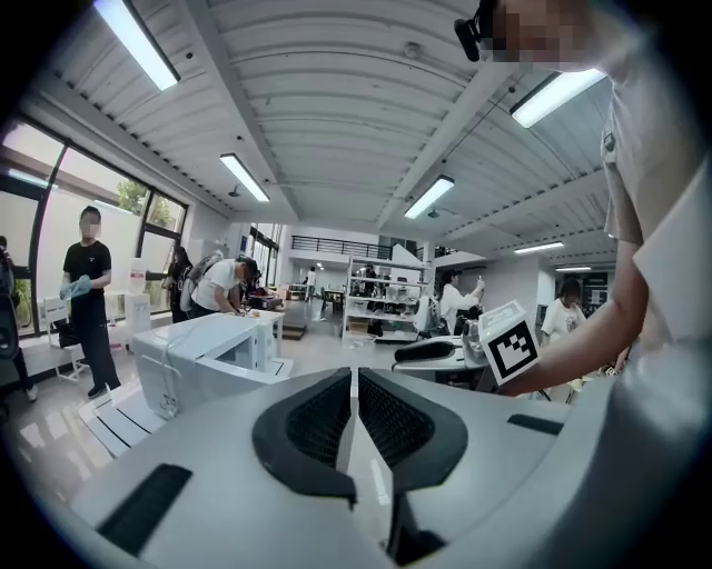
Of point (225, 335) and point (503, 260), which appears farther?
point (503, 260)

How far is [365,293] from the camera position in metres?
3.84

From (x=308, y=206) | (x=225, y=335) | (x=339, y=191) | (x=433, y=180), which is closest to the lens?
(x=225, y=335)

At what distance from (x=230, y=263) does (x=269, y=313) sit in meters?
0.86

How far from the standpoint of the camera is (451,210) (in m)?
2.96

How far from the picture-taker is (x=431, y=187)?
71.11 inches

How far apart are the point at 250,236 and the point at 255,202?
1516 millimetres

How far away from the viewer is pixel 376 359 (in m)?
2.97

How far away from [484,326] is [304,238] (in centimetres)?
536.8

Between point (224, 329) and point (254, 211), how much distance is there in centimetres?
436.5

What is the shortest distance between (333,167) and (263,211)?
2583mm

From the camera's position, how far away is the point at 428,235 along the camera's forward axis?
13.823 ft

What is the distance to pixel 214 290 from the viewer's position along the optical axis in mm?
1403

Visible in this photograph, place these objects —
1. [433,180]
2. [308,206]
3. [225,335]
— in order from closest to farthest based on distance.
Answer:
[225,335], [433,180], [308,206]

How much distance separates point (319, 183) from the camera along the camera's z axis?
2.58 m

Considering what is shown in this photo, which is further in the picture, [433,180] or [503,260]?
[503,260]

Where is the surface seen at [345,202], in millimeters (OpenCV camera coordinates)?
(-212, -1720, 3229)

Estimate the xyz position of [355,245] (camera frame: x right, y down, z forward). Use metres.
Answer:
(-0.011, -1.274, 5.047)

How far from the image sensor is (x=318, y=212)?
3.84m

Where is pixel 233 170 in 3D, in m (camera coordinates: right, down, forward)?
(-1.512, -1.436, 1.558)

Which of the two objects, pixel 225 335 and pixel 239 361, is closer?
pixel 225 335

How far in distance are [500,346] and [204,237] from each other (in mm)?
4605

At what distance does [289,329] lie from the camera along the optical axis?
3677 millimetres
